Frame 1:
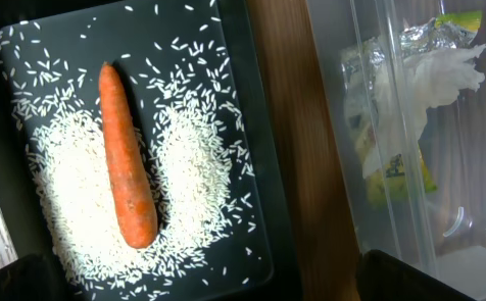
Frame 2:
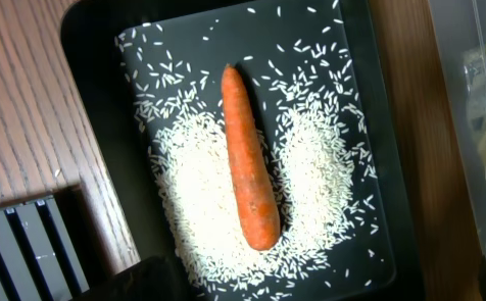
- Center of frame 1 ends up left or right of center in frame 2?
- right
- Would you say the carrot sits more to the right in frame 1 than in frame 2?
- no
